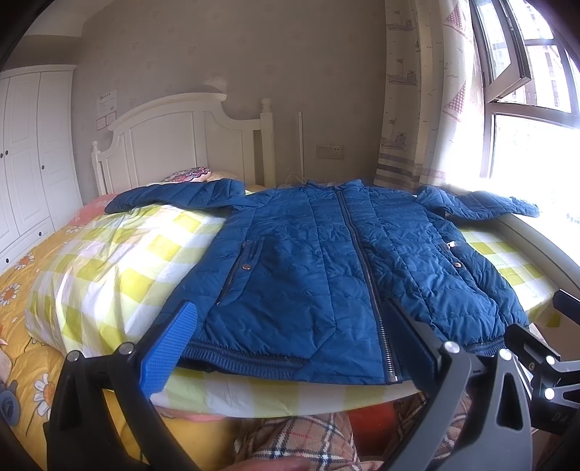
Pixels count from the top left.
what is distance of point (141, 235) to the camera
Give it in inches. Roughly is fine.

Depth: 15 in.

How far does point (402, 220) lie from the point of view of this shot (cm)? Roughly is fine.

Estimated at 43 cm.

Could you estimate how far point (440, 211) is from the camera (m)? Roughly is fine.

About 0.45 m from the camera.

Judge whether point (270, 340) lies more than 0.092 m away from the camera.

Yes

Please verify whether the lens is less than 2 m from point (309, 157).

Yes

